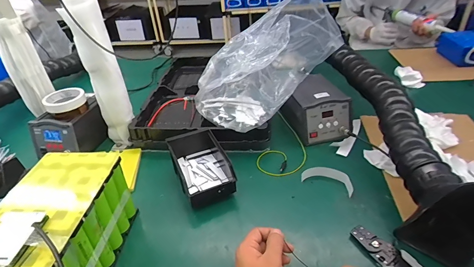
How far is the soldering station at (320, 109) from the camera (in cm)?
80.8
